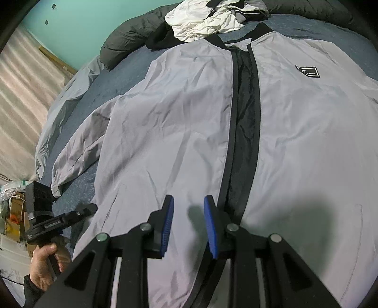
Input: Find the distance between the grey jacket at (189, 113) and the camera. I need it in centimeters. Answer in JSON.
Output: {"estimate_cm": 19.8}
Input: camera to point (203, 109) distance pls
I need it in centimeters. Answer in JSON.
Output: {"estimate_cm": 19.0}
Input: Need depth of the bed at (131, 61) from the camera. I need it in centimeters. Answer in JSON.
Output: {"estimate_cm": 58.0}
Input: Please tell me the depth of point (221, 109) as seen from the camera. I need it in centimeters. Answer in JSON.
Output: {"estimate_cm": 18.0}
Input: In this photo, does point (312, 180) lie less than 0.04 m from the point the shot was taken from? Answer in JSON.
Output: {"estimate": false}
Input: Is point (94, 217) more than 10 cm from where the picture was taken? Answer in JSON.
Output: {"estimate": true}
